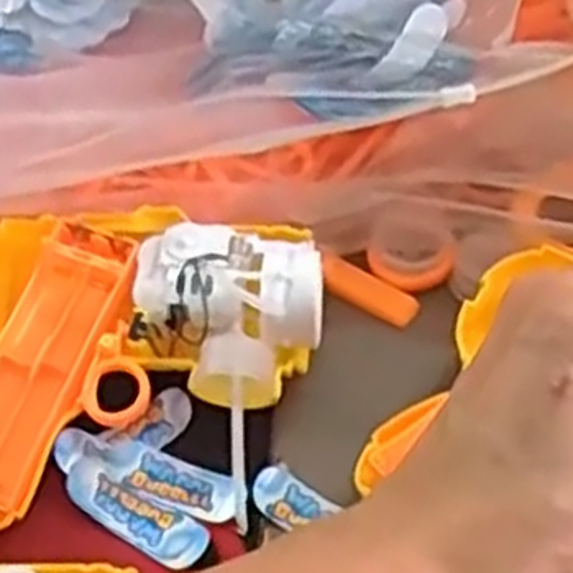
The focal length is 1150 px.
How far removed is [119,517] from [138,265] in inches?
3.62

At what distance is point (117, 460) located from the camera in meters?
0.406

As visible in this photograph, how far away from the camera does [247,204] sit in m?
0.451

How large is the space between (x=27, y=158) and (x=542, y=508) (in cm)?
23.4

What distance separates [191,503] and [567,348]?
170 mm

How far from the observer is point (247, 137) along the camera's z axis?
0.443m

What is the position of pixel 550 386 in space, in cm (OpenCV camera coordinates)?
(6.2, 2.4, 27.5)

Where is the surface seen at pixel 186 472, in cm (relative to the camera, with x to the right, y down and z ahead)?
(-3.6, 6.6, 40.7)

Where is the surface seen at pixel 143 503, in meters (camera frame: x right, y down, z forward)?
(-0.050, 0.076, 0.401)

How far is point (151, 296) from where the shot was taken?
418 millimetres

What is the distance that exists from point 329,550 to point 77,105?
0.733 feet

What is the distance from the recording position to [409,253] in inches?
18.17

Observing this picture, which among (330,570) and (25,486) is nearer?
(330,570)

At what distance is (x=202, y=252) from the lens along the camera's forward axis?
42.1 cm

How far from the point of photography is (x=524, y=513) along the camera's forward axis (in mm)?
270

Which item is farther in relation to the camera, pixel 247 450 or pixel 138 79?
pixel 138 79

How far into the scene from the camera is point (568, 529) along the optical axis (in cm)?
27.3

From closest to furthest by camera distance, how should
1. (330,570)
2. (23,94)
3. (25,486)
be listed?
(330,570)
(25,486)
(23,94)

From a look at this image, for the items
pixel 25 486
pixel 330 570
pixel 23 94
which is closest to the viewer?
pixel 330 570

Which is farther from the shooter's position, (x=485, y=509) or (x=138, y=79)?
(x=138, y=79)

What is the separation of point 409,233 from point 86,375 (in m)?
0.142

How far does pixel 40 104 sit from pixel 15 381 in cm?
10.4

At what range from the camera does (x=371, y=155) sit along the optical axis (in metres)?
0.460
